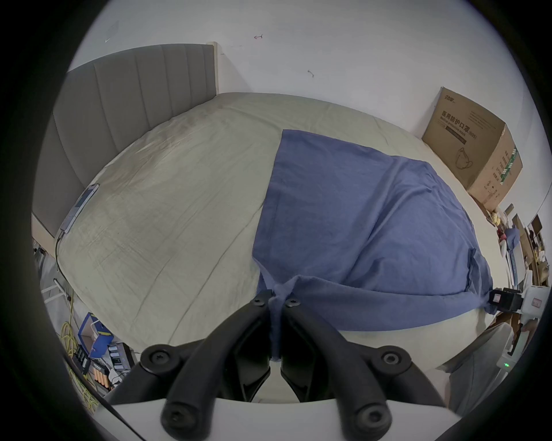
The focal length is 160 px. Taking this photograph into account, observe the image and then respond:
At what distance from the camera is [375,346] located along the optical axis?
11.9cm

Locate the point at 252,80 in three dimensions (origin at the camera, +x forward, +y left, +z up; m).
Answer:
(0.752, 0.147, 0.869)

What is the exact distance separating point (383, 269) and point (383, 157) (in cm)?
32.9

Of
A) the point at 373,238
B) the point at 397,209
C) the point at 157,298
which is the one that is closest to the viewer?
the point at 157,298

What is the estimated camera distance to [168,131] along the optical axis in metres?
0.389

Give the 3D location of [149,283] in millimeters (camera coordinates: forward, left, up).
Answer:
(139, 143, -71)

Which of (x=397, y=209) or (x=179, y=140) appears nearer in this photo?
(x=397, y=209)

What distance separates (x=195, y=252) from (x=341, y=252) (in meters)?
0.171

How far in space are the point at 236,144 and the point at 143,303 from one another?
33.3 cm

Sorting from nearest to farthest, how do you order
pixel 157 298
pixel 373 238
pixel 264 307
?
1. pixel 264 307
2. pixel 157 298
3. pixel 373 238

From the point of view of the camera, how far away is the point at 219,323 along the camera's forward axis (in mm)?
128

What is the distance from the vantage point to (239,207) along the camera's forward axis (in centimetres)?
21.7

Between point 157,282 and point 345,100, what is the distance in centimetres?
117.2

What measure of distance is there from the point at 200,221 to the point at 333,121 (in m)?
0.569

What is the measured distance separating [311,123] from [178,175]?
16.74 inches

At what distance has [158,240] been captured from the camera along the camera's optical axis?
17.4 cm

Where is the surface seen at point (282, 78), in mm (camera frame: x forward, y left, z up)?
(729, -38, 856)

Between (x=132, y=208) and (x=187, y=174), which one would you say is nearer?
(x=132, y=208)

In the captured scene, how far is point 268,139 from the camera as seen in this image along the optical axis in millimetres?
350

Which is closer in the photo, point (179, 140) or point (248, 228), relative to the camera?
point (248, 228)

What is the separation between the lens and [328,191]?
252 millimetres

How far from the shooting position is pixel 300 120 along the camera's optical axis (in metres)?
0.458

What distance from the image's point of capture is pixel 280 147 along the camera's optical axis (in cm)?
32.8
